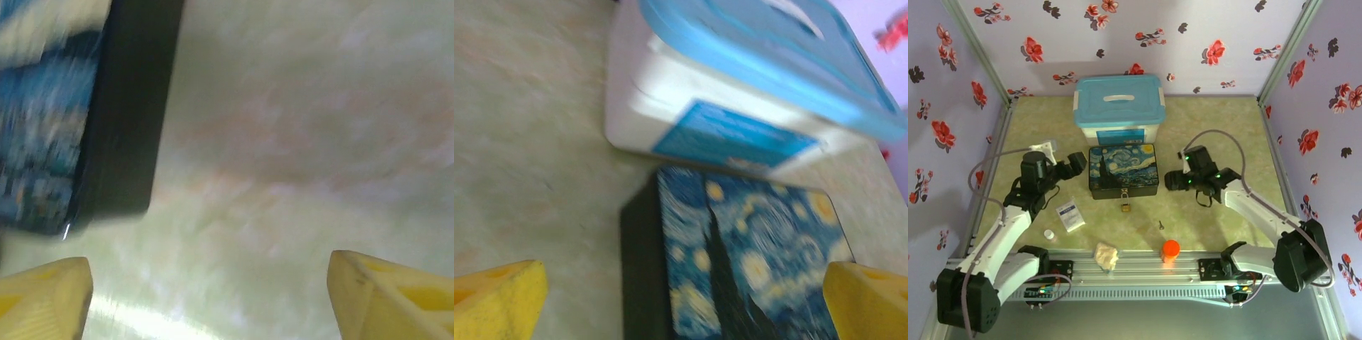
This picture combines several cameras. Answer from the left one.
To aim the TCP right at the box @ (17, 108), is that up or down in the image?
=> up
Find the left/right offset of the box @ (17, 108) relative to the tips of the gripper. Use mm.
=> 84 mm left
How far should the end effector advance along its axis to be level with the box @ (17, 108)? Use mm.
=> 67 mm
